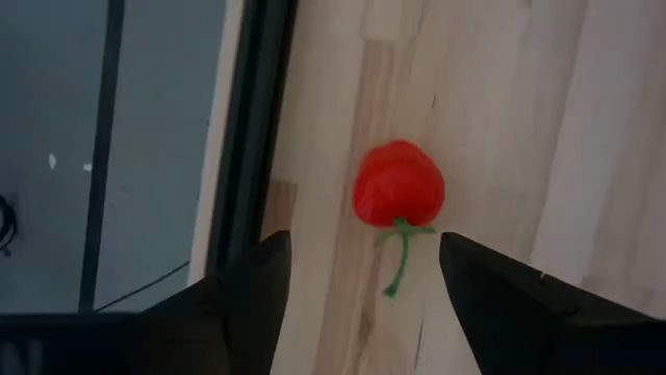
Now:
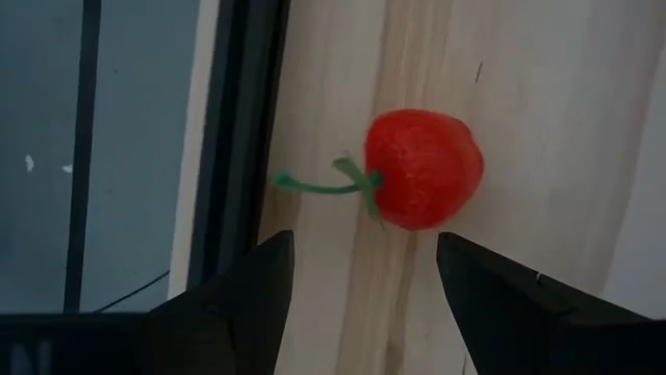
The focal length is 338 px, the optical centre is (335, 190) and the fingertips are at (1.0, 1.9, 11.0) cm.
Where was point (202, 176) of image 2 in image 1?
[222, 177]
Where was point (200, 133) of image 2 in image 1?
[221, 132]
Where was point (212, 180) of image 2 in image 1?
[229, 180]
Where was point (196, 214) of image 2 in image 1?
[214, 210]
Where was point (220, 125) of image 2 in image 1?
[236, 127]
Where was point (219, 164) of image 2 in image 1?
[235, 167]
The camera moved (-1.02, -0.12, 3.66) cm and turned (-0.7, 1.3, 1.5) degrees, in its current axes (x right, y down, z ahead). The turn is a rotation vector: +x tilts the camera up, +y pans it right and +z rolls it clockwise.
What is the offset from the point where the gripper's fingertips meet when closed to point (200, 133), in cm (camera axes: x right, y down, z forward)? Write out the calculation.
Same point in image 1: (221, 132)
Lens distortion: small, but the shift is too small to rely on once the turn is undone
Depth ≈ 13.2 cm
Right of the camera = (x − centre x) × depth ÷ focal length = (200 − 335) × 13.2 ÷ 338 = -5.3 cm
Down from the camera = (y − centre y) × depth ÷ focal length = (133 − 190) × 13.2 ÷ 338 = -2.2 cm
From the fingertips = (right, down, depth) − fingertips = (-5.3, -2.2, 13.2) − (1.0, 1.9, 11.0) = (-6.3, -4.1, 2.2) cm
Would the fingertips close on that exact spot? no
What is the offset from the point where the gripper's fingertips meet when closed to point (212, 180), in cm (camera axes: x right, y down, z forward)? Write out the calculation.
Same point in image 1: (229, 180)
Lens distortion: small
With the camera's turn undone = (229, 180) rotated by (0.7, -1.3, -1.5) degrees = (220, 179)
Disparity in x = 220 − 212 = 8 px, too small to triangulate
Depth ≈ 13.1 cm
Right of the camera = (x − centre x) × depth ÷ focal length = (212 − 335) × 13.1 ÷ 338 = -4.8 cm
Down from the camera = (y − centre y) × depth ÷ focal length = (180 − 190) × 13.1 ÷ 338 = -0.4 cm
From the fingertips = (right, down, depth) − fingertips = (-4.8, -0.4, 13.1) − (1.0, 1.9, 11.0) = (-5.8, -2.3, 2.1) cm
Would the fingertips close on that exact spot? no
